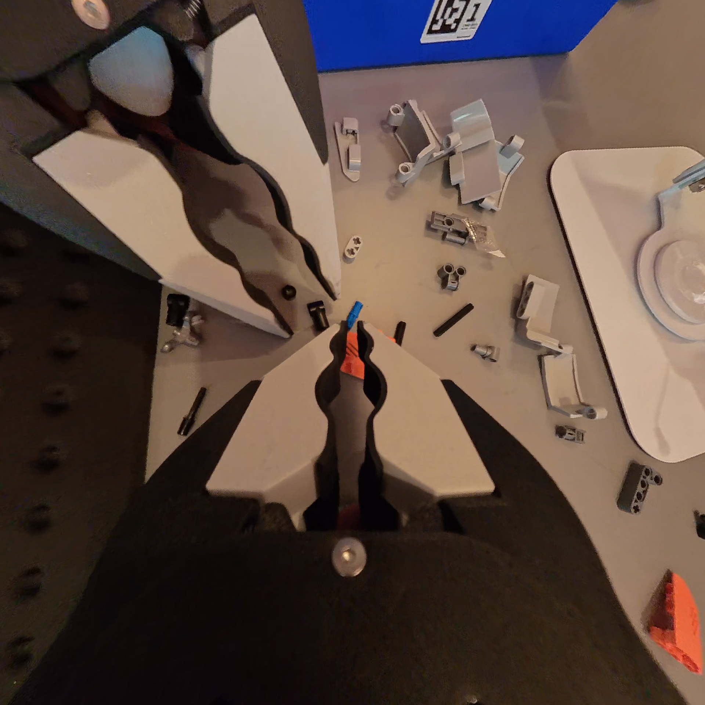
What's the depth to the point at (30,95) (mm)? ~73 mm
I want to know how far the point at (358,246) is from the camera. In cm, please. ~17.3 cm
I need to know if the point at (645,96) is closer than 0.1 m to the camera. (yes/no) no
